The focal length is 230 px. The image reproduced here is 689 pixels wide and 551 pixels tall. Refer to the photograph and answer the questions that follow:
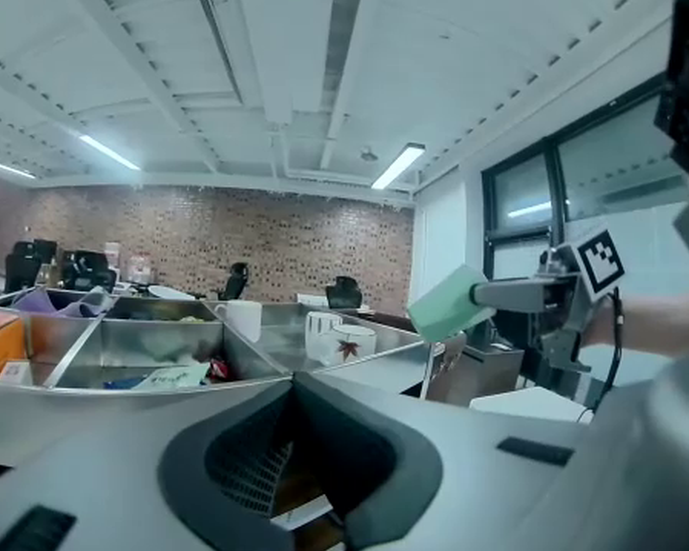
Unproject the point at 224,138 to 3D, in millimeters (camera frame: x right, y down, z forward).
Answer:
(-1543, -1872, 2546)

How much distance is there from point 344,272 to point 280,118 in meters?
2.49

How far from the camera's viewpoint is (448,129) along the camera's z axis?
2.37 metres

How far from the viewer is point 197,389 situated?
0.16 meters

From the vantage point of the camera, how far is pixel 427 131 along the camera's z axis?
2.44 meters

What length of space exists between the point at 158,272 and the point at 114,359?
383.2 centimetres

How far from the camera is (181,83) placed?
56.84 inches

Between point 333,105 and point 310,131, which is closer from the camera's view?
point 333,105

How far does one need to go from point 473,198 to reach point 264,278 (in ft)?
10.27

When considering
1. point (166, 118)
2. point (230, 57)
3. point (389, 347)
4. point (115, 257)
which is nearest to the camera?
point (389, 347)

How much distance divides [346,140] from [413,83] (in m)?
1.19

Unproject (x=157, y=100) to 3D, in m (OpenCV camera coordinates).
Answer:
(-1.700, -1.713, 1.405)

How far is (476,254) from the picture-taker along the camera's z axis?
9.039 ft

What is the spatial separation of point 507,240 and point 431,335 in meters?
2.95

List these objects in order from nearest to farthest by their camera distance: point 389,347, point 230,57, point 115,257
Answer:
point 389,347
point 230,57
point 115,257

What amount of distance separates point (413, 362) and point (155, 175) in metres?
4.49

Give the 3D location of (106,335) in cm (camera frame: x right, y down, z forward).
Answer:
(-34.6, 9.7, 22.8)

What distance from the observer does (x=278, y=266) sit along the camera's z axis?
3.53 m

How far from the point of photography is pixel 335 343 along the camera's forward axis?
1.233 ft

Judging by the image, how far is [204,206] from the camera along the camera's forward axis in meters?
3.20

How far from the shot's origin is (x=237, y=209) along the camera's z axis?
10.976ft

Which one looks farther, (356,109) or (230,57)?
(356,109)

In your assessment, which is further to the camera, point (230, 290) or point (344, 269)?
point (344, 269)
